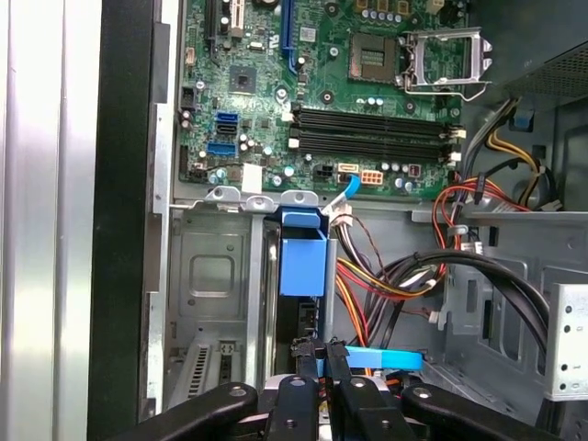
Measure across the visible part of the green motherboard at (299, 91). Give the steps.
Physical span ≈ 24.1 cm
Endpoints: (181, 86), (460, 100)
Span in pixels = √((460 - 181)² + (100 - 86)²) = 279 px
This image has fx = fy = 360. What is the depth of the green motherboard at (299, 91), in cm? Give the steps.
Distance = focal length × physical span / span in pixels = 360 × 24.1 / 279 = 31.1 cm
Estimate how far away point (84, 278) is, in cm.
29.8
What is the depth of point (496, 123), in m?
0.31
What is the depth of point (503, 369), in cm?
26.4
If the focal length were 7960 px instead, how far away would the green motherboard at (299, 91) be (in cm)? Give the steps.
Distance = focal length × physical span / span in pixels = 7960 × 24.1 / 279 = 687.6 cm
